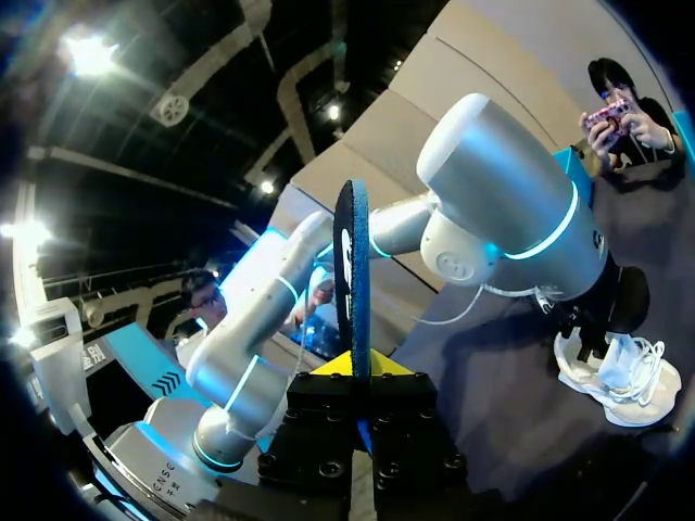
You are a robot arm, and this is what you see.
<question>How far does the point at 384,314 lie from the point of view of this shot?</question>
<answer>around 2.12m</answer>
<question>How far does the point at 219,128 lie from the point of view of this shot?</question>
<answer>around 3.02m</answer>
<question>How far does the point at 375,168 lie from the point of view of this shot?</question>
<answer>around 2.05m</answer>
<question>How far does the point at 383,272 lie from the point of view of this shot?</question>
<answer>around 1.93m</answer>
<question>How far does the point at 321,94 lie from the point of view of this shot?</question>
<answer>around 4.01m</answer>
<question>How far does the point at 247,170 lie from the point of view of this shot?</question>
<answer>around 4.46m</answer>
